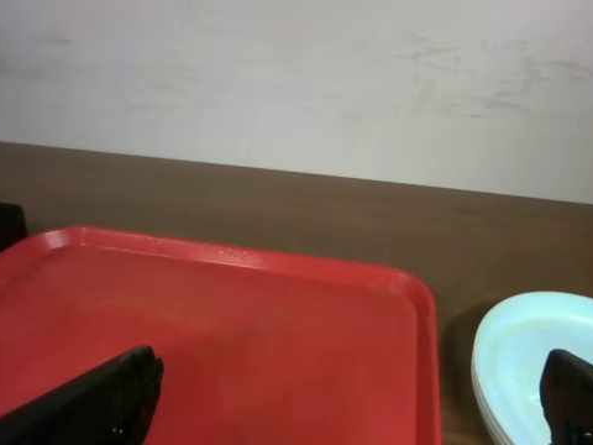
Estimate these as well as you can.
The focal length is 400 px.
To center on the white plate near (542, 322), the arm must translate right.
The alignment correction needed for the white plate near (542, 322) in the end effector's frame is 16.1 cm right and 14.4 cm down.
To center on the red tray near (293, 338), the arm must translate left.
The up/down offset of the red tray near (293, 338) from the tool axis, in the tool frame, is 15.2 cm down.
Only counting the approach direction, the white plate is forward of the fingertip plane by 19.8 cm.
